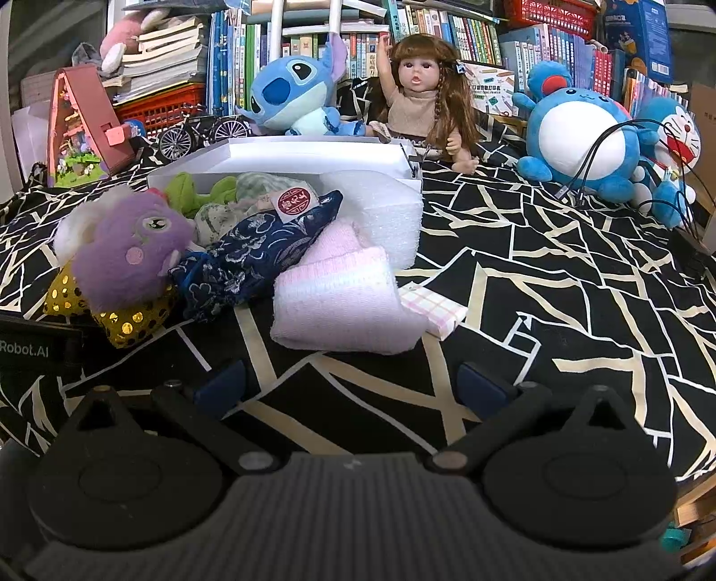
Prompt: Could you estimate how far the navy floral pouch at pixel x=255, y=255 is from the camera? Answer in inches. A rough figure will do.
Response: The range from the camera to the navy floral pouch at pixel x=255, y=255 is 6 in.

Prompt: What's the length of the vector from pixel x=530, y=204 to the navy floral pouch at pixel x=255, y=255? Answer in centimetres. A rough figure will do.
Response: The Euclidean distance from pixel x=530, y=204 to the navy floral pouch at pixel x=255, y=255 measures 34 cm.

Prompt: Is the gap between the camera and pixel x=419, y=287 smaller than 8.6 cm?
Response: no

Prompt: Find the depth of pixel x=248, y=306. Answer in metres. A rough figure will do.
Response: The depth of pixel x=248, y=306 is 0.19 m.

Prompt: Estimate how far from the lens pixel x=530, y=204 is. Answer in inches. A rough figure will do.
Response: Pixel x=530, y=204 is at a depth of 14 in.

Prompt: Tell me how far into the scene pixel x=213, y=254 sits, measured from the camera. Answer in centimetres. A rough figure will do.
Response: From the viewpoint of this photo, pixel x=213, y=254 is 15 cm away.

